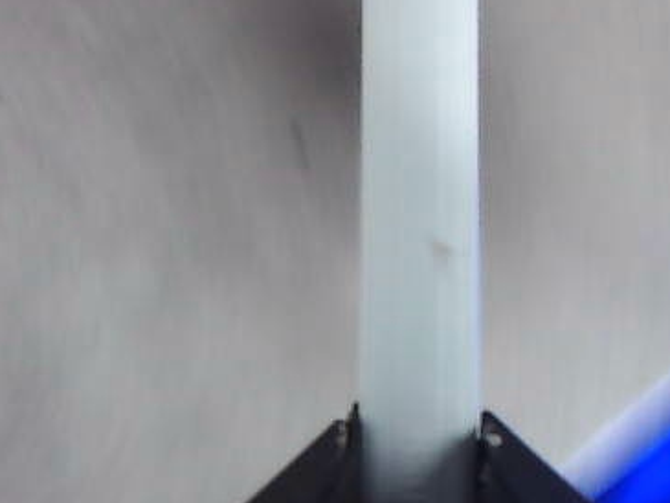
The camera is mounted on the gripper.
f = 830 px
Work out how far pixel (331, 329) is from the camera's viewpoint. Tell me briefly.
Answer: The camera is 30.7 centimeters from pixel (331, 329).
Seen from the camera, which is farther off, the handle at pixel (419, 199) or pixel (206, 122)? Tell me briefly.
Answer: Pixel (206, 122) sits farther back.
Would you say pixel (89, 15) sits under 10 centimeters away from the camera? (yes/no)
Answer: No.
